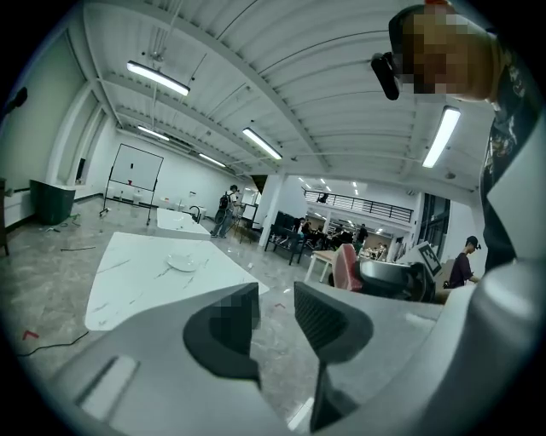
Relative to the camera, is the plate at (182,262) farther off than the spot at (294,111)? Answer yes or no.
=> no
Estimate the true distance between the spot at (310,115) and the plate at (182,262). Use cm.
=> about 260.1 cm
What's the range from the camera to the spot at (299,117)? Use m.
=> about 1.970 m
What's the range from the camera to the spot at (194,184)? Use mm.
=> about 4972 mm
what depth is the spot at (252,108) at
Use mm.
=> about 1999 mm
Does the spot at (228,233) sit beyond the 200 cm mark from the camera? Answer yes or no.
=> yes
